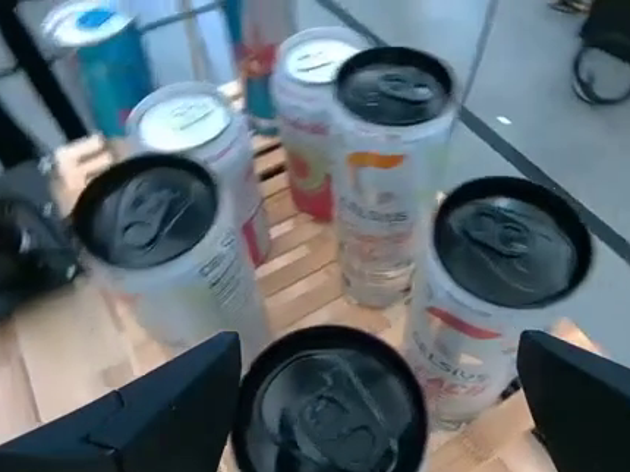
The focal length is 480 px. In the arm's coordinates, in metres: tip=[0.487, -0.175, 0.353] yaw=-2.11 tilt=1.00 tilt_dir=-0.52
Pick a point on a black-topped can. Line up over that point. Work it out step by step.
Black-topped can: pixel (154, 225)
Going straight down, the gripper lands at: (380, 390)
Offset right in the picture ≈ -0.076 m
Offset up in the picture ≈ 0.061 m
Picture right, in the arm's axes = (cos(yaw), sin(yaw)) = (cos(-2.11), sin(-2.11)) = (-0.513, -0.858)
Picture up, in the arm's axes = (-sin(yaw), cos(yaw)) = (0.858, -0.513)
Move = offset right × picture right + offset up × picture up = -0.076 × (-0.513, -0.858) + 0.061 × (0.858, -0.513) = (0.091, 0.034) m
Goal = tip + move = (0.487, -0.175) + (0.091, 0.034) = (0.578, -0.141) m
Distance to move = √(0.091² + 0.034²) = 0.097 m
Lined up before moving (within 0.02 m)? 0.097 ≥ 0.02, so no
